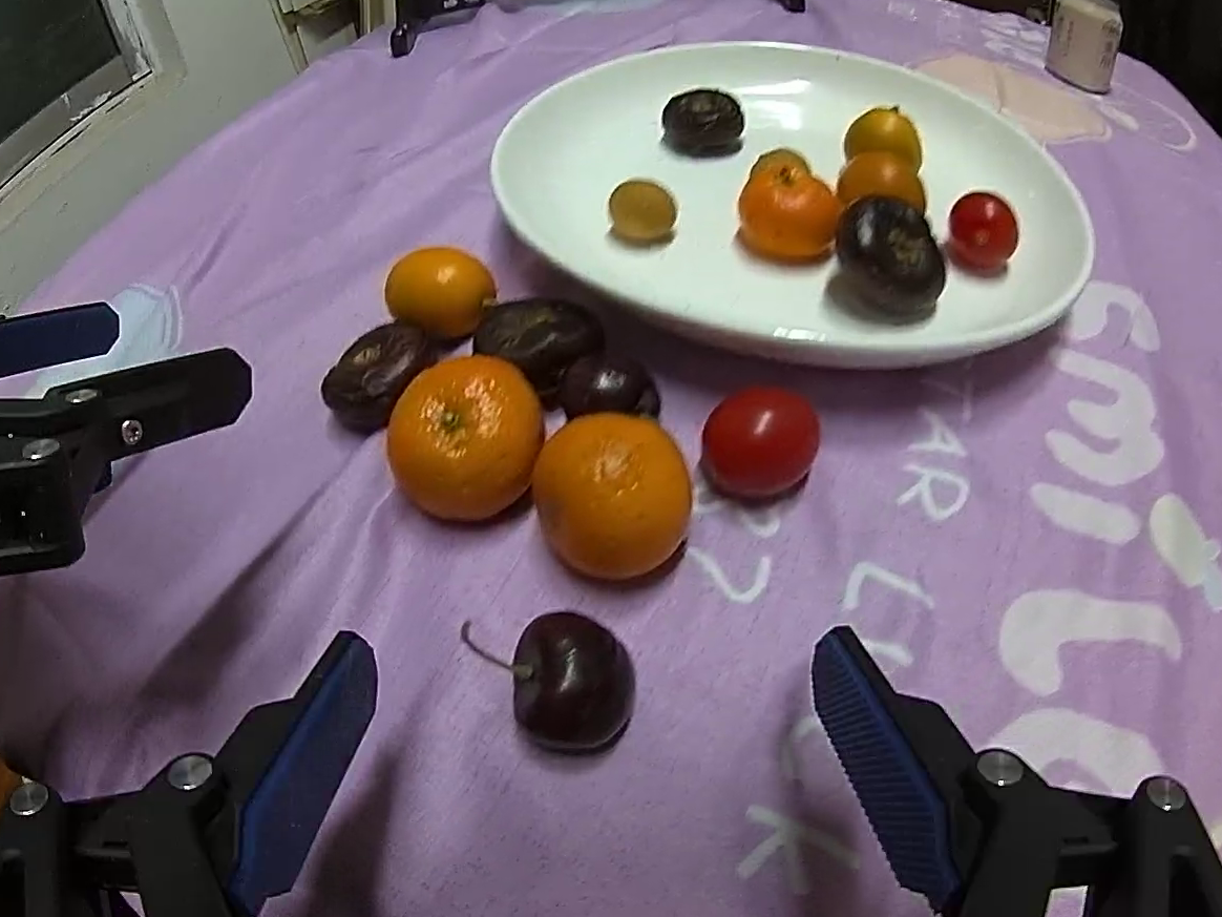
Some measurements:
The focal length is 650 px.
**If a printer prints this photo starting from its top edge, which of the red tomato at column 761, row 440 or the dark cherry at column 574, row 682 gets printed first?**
the red tomato

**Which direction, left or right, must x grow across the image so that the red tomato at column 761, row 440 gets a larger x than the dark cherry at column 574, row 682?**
right

